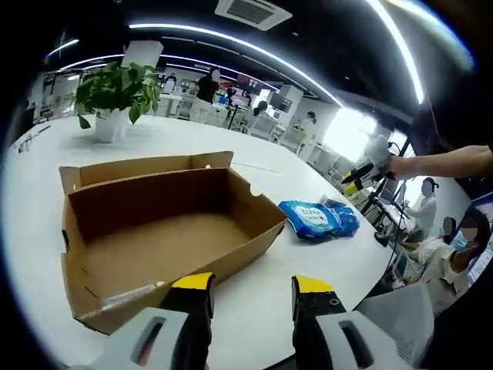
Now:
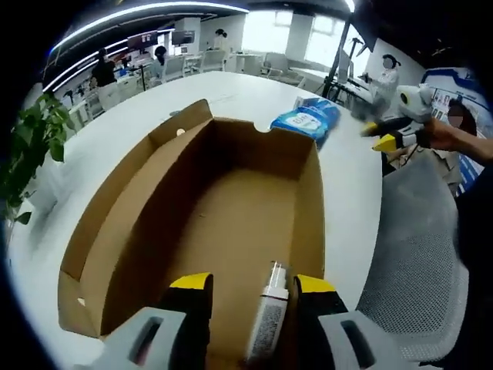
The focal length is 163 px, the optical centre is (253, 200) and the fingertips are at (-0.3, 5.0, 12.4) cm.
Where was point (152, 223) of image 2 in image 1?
[134, 196]
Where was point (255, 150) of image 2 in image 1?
[246, 210]
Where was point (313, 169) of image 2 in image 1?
[263, 238]
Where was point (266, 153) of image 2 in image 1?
[250, 215]
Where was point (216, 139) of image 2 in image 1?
[223, 185]
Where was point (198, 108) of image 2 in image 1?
[226, 156]
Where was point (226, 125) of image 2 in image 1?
[232, 177]
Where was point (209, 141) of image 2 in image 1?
[217, 182]
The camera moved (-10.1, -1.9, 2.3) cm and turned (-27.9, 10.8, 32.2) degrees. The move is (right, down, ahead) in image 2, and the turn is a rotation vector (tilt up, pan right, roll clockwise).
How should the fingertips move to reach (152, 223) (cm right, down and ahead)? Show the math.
Match in image 1: (134, 196)
Lens distortion: too large to triangulate
Depth by eye ≈ 13.2 cm
Right of the camera ≈ -9.7 cm
Down from the camera ≈ 2.1 cm
From the fingertips = (right, down, depth) - fingertips = (-9.7, 2.1, 13.2) - (-0.3, 5.0, 12.4) = (-9.4, -2.9, 0.8) cm
Between the fingers? no
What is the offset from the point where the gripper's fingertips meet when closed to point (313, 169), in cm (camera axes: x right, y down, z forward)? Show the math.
Match in image 1: (263, 238)
Lens distortion: small
Without the rotation = (263, 238) rotated by (27.9, -10.8, -32.2) degrees = (230, 158)
Shift in x = 230 - 313 = -83 px
Pixels from centre = 230 - 253 = -23 px
Depth = (focal length · move right - pixels from centre · move ahead) / shift = (163 · (-10.1) - (-23) · 2.3) / (-83) = (-1646.3 - (-52.9)) / (-83) = -1593.4 / (-83) = 19.2 cm
Right of the camera ≈ 7.5 cm
Down from the camera ≈ -3.9 cm
From the fingertips = (right, down, depth) - fingertips = (7.5, -3.9, 19.2) - (-0.3, 5.0, 12.4) = (7.8, -8.9, 6.8) cm
Between the fingers? no
